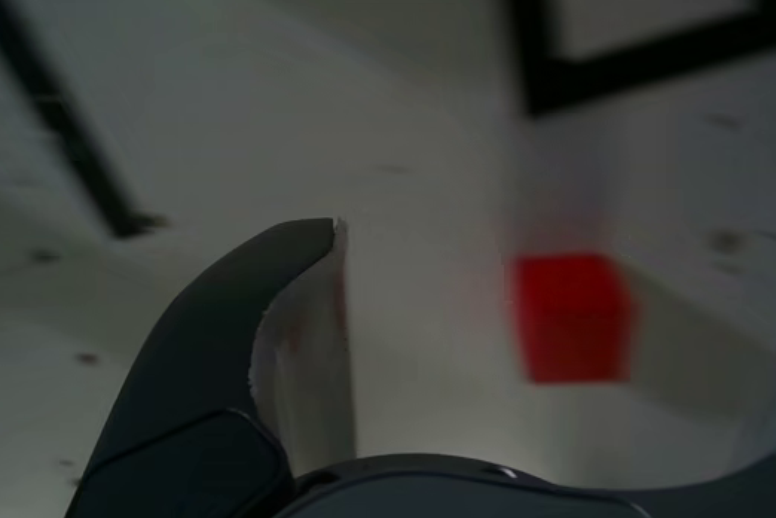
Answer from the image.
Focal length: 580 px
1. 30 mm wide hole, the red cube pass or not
no
